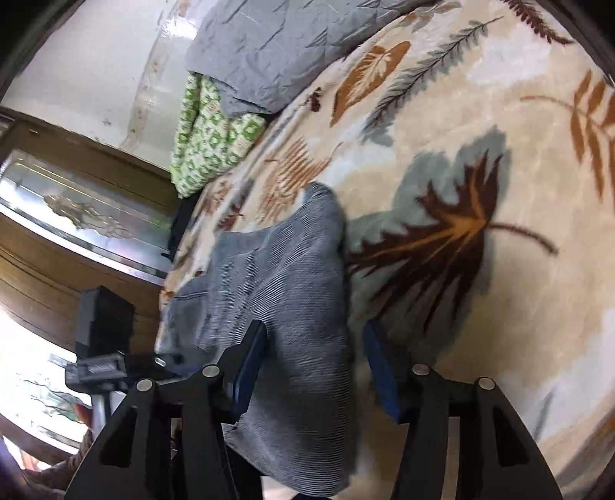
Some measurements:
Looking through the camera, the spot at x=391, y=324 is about 11.5 cm away.
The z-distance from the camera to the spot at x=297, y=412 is 10.4 cm.
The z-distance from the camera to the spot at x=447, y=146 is 12.4 cm.
